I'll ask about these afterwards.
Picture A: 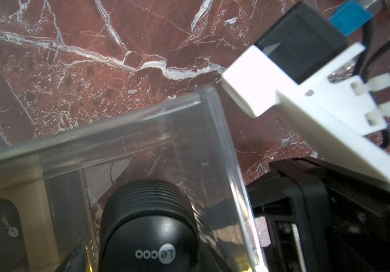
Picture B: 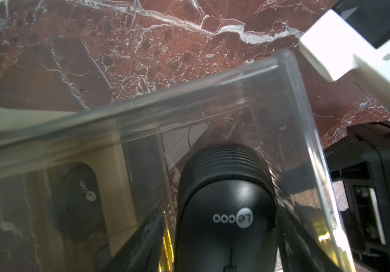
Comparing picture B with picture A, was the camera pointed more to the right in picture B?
no

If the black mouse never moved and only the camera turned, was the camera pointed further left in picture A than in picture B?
no

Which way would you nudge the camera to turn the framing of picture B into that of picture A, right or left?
right

